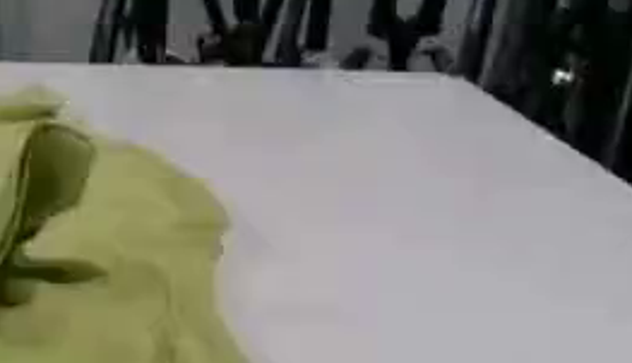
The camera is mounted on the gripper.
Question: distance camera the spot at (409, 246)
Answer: 37.0 cm

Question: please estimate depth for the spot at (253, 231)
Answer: 36.4 cm

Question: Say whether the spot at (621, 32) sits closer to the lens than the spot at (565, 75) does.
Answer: no

